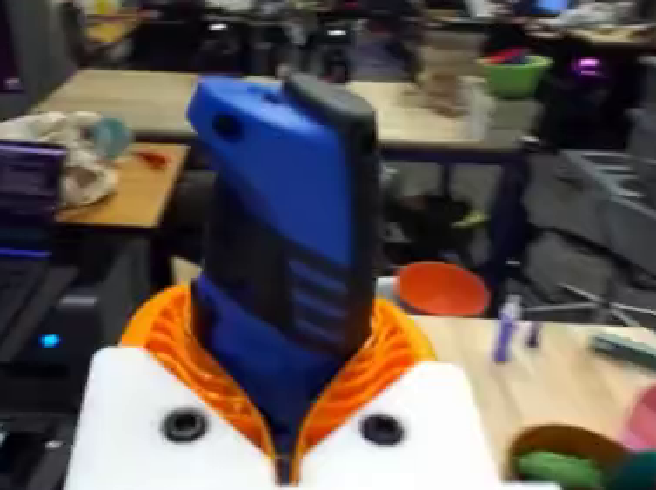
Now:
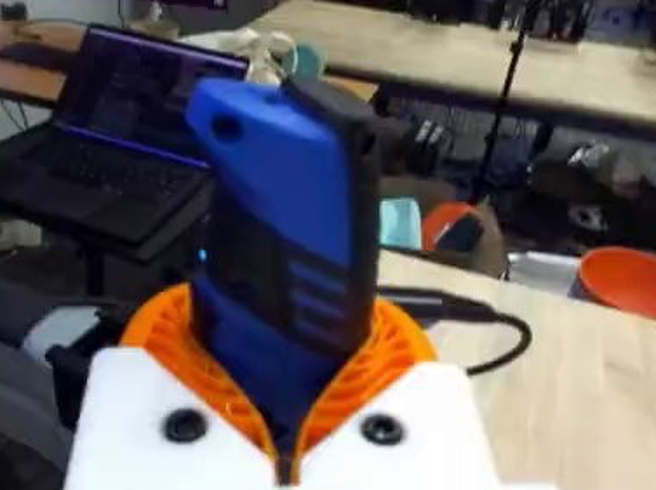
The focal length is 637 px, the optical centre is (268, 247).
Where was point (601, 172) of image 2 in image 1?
[393, 193]
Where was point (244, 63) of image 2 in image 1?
[62, 150]
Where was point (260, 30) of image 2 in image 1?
[63, 110]
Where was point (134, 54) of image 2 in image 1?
out of view
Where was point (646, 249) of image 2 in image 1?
[443, 256]
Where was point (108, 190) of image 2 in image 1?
out of view
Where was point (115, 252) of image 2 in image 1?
out of view
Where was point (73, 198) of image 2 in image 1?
out of view
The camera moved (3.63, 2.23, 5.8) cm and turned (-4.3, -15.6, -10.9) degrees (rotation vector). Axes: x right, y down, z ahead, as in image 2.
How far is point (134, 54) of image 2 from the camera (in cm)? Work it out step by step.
Same point in image 1: out of view, so can't triangulate
Depth by eye ~ 102.2 cm
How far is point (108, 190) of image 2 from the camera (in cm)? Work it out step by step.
Same point in image 1: out of view, so can't triangulate
Depth by eye ~ 88.5 cm
